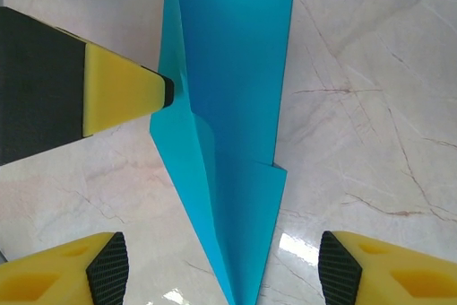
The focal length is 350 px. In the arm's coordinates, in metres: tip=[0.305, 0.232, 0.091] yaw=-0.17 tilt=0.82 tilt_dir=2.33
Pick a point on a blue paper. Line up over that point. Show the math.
Blue paper: pixel (226, 10)
Spot straight below the gripper: (342, 195)
Error right in the picture ≈ -0.058 m
Error up in the picture ≈ 0.091 m
Picture right, in the arm's axes = (cos(yaw), sin(yaw)) = (cos(-0.17), sin(-0.17)) = (0.986, -0.169)
Picture up, in the arm's axes = (-sin(yaw), cos(yaw)) = (0.169, 0.986)
Move = error right · picture right + error up · picture up = -0.058 · (0.986, -0.169) + 0.091 · (0.169, 0.986) = (-0.042, 0.100) m
New position = tip + move = (0.305, 0.232) + (-0.042, 0.100) = (0.263, 0.332) m
Length of the move = √((-0.042)² + 0.100²) = 0.108 m
Lined up before the move (within 0.02 m)? 0.108 ≥ 0.02, so no
